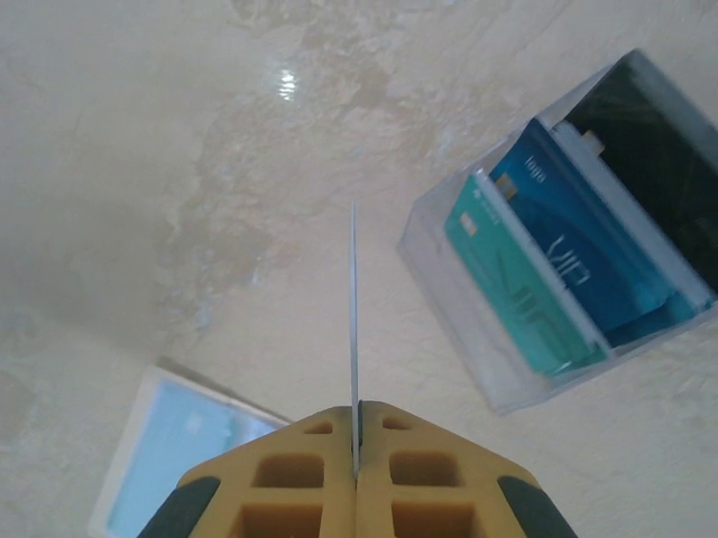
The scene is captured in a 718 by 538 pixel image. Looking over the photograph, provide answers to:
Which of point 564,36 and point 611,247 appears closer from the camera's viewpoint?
point 611,247

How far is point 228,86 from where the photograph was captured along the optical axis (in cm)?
31.1

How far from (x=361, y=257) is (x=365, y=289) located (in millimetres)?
19

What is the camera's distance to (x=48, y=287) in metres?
0.317

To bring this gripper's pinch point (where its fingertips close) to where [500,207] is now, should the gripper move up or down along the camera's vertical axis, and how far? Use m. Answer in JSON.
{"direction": "up", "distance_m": 0.059}

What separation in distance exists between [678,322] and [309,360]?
17.5 cm

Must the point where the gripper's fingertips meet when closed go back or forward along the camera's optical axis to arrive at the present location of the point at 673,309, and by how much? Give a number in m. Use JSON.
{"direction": "forward", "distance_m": 0.062}

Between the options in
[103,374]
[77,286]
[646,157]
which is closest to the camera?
[646,157]

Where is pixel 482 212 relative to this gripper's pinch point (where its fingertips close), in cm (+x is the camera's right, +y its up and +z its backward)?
(5.6, 5.8, -10.2)

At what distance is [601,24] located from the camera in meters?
0.249

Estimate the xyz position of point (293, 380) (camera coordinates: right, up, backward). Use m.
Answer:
(-0.036, -0.066, -0.253)

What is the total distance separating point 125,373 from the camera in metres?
0.284

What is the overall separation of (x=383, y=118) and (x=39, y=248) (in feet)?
0.888

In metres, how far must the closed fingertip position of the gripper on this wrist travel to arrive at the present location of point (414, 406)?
0.147

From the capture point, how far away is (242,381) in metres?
0.262

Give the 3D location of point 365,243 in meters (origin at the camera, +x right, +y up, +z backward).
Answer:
(0.005, 0.013, -0.259)

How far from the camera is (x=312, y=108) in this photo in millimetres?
289

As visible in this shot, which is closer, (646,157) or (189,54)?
(646,157)

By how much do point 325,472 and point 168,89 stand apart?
33.6 cm

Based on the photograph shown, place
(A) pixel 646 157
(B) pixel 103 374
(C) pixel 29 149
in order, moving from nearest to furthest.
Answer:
(A) pixel 646 157 < (B) pixel 103 374 < (C) pixel 29 149

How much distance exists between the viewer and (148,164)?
31.6cm

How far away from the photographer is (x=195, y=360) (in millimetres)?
273

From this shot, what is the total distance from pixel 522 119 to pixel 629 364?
0.464ft

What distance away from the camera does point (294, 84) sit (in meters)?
0.297

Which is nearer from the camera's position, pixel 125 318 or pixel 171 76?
pixel 125 318

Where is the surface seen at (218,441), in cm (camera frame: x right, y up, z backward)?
(-8.0, -10.1, -25.5)
